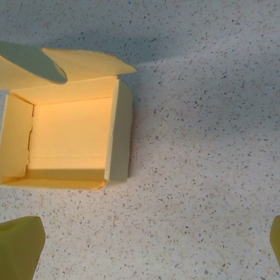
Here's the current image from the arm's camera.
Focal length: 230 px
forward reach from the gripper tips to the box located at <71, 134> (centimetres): 19.0
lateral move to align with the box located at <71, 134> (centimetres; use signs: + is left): +10.4
